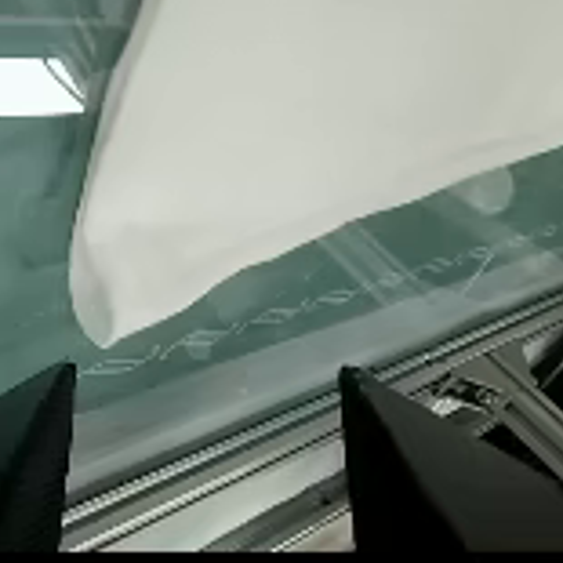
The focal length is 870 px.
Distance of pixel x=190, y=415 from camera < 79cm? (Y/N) Y
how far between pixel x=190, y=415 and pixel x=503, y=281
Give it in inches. 8.5in
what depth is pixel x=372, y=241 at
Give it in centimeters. 32.2cm
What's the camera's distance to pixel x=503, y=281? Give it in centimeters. 47.0cm
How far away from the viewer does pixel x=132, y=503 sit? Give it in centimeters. 31.8cm
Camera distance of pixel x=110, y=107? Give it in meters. 0.182m
